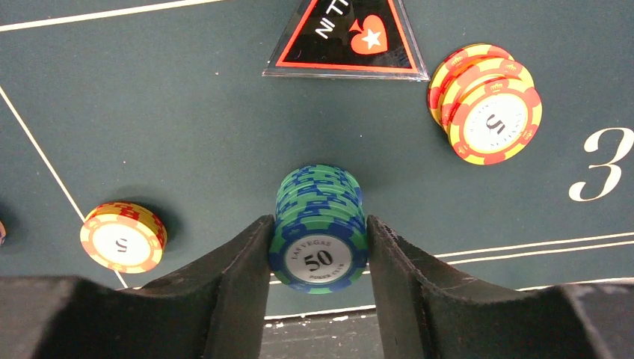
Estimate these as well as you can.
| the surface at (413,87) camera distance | 145 millimeters. |
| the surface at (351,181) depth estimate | 164 millimeters. |
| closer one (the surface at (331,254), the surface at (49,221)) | The surface at (331,254). |
